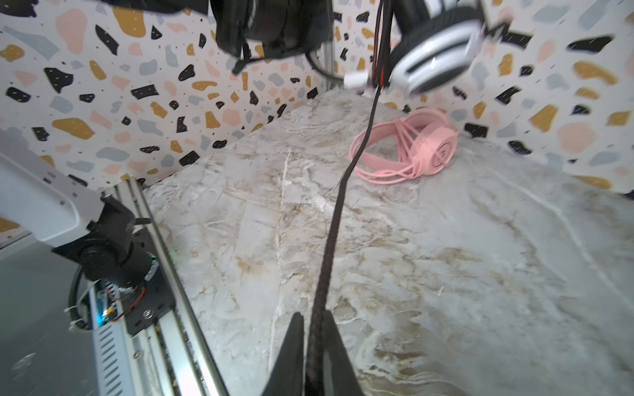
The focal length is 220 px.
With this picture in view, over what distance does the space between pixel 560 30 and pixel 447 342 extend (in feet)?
1.81

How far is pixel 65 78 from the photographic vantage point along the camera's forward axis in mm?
452

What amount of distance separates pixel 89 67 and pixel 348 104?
2.142 ft

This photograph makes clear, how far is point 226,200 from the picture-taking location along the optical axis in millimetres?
516

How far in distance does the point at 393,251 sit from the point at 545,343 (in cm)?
21.1

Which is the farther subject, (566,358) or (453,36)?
(566,358)

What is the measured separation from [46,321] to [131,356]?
0.607 feet

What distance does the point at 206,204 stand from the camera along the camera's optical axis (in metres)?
0.51

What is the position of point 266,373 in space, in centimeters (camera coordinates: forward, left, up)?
(30.0, 6.1, -22.3)

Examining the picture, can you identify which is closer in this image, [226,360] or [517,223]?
[226,360]

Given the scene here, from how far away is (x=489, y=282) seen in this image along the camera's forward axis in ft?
1.14

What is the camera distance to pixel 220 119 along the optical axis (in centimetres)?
69.0

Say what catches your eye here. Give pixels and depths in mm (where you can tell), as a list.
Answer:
- black cable (329, 240)
- pink headphones (411, 151): 466 mm

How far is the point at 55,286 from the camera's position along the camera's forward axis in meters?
0.41

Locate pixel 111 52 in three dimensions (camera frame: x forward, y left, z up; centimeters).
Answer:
(47.7, 42.9, 28.8)

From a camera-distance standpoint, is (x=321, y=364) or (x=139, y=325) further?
(x=139, y=325)

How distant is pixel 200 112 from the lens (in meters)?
0.65

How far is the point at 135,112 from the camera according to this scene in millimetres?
549
